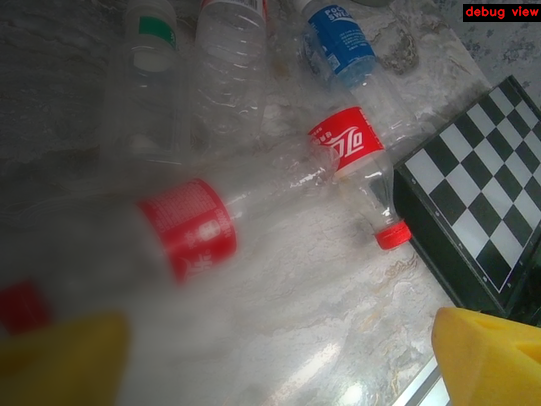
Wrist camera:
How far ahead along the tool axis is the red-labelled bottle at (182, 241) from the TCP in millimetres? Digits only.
97
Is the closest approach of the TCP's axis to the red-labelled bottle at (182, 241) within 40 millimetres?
nope
